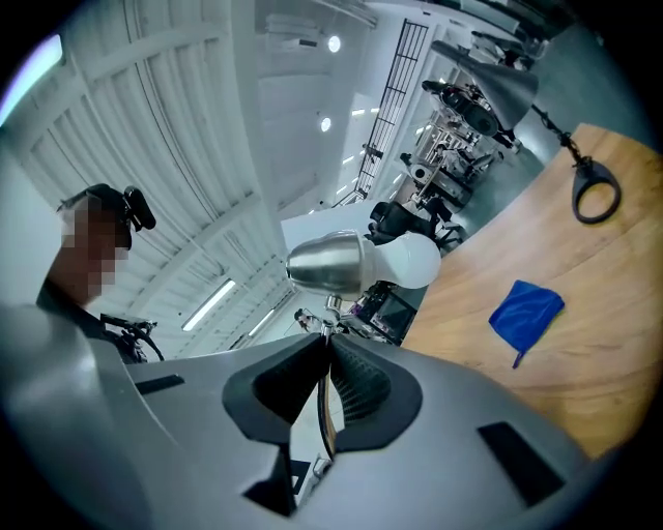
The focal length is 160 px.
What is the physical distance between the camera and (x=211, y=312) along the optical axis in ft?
9.379

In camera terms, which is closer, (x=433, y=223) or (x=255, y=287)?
(x=433, y=223)

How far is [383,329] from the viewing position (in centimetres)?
163.9

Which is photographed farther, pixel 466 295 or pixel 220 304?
pixel 220 304

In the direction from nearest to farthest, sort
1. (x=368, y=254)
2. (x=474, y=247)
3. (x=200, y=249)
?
(x=368, y=254) < (x=474, y=247) < (x=200, y=249)

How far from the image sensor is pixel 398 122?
361.6 cm

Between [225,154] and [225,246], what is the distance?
1.352 m

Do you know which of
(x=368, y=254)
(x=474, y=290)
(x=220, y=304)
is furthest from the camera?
(x=220, y=304)

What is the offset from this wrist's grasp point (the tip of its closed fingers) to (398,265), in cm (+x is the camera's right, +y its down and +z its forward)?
(6.1, -5.0, 1.0)

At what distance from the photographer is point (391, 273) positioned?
118 millimetres

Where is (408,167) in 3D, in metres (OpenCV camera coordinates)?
(1.479, -1.778, 2.503)

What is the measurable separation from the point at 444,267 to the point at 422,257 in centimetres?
81.4

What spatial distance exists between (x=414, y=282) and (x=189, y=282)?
9.276 ft

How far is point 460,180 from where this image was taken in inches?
80.13

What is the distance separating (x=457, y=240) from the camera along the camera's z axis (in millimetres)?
1712

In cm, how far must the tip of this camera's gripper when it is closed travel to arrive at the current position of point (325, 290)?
3.3

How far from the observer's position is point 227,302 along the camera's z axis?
123.78 inches

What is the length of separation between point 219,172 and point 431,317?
87.07 inches

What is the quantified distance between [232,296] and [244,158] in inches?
114.50

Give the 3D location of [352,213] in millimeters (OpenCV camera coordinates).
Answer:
(597, -1257, 3984)

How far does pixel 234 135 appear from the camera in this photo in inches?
46.08

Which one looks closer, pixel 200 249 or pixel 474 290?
pixel 474 290

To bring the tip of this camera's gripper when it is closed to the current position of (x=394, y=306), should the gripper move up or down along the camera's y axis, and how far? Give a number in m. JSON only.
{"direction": "down", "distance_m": 0.486}

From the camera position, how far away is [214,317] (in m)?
2.980

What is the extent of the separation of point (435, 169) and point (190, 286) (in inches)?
175.62

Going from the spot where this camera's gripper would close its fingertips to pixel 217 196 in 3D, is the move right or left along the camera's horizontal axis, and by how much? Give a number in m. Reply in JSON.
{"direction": "left", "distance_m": 1.340}

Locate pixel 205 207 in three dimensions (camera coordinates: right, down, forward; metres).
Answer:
(-1.463, -0.637, 1.506)
